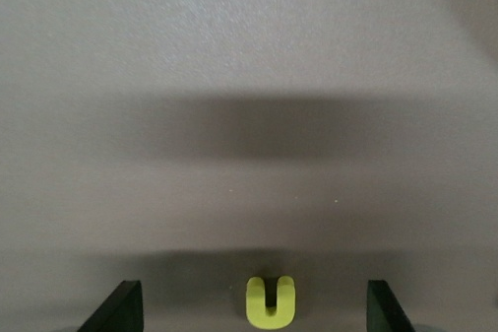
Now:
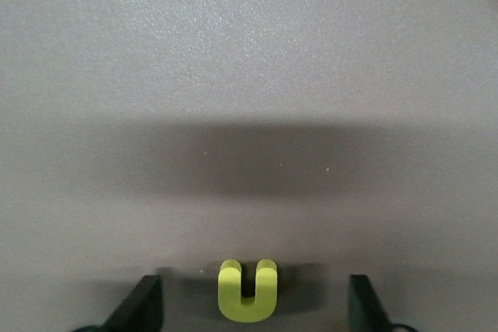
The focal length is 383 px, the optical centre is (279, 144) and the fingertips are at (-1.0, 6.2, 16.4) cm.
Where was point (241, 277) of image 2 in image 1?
[264, 292]
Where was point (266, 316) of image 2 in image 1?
[287, 323]
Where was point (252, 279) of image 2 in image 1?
[274, 292]
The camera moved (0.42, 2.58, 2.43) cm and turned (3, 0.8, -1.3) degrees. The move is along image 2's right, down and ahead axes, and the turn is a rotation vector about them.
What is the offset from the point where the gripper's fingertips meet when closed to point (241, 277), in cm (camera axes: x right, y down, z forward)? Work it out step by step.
Same point in image 1: (264, 292)
Lens distortion: small
With the camera's turn undone = (264, 292) rotated by (-3, -0.8, 1.3) degrees = (255, 315)
Disparity in y = 315 − 277 = 38 px
Pixels from centre = 315 − 144 = 171 px
Depth = (focal length × move down − pixels from centre × move ahead) / disparity = (383 × 2.58 − 171 × 2.43) / 38 = (988.14 − 415.53) / 38 = 572.61 / 38 = 15.1 cm
Right of the camera = (x − centre x) × depth / focal length = (241 − 279) × 15.1 / 383 = -1.5 cm
Down from the camera = (y − centre y) × depth / focal length = (277 − 144) × 15.1 / 383 = 5.2 cm
From the fingertips = (right, down, depth) − fingertips = (-1.5, 5.2, 15.1) − (-1.0, 6.2, 16.4) = (-0.5, -1.0, -1.3) cm
Between the fingers? maybe
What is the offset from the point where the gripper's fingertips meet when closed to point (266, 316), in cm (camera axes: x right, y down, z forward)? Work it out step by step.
Same point in image 1: (287, 323)
Lens distortion: small
With the camera's turn undone = (287, 323) rotated by (-3, -0.8, 1.3) degrees = (277, 348)
Disparity in y = 348 − 316 = 32 px
Pixels from centre = 348 − 144 = 204 px
Depth = (focal length × move down − pixels from centre × move ahead) / disparity = (383 × 2.58 − 204 × 2.43) / 32 = (988.14 − 495.72) / 32 = 492.42 / 32 = 15.4 cm
Right of the camera = (x − centre x) × depth / focal length = (266 − 279) × 15.4 / 383 = -0.5 cm
Down from the camera = (y − centre y) × depth / focal length = (316 − 144) × 15.4 / 383 = 6.9 cm
From the fingertips = (right, down, depth) − fingertips = (-0.5, 6.9, 15.4) − (-1.0, 6.2, 16.4) = (0.5, 0.7, -1.0) cm
Between the fingers? yes
